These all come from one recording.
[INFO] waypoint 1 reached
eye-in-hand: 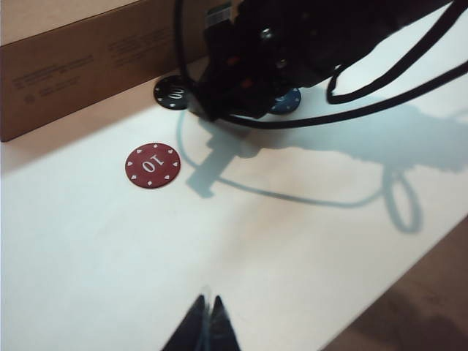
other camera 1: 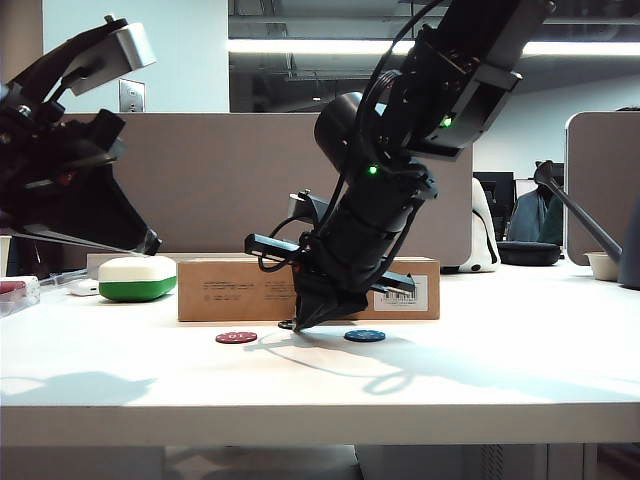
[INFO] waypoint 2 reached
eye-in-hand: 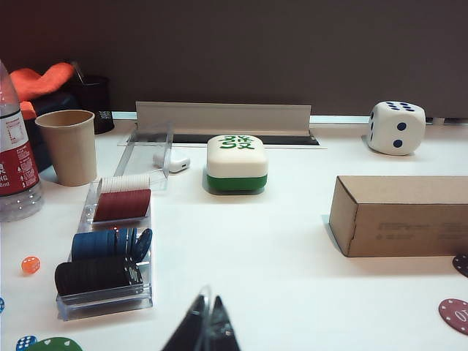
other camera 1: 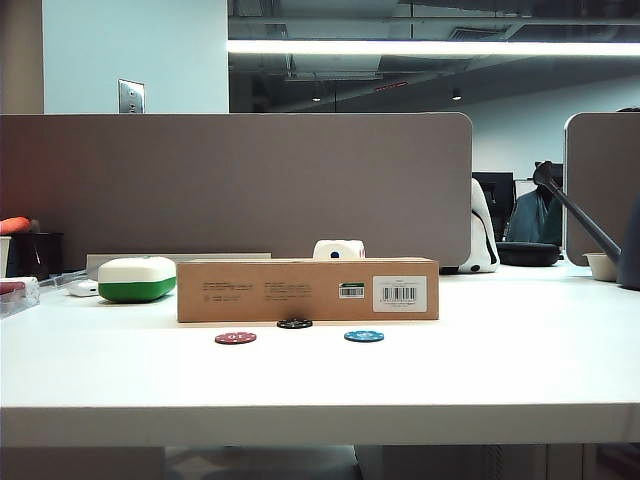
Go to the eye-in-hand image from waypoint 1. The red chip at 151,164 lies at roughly 23.8 centimeters from the camera.
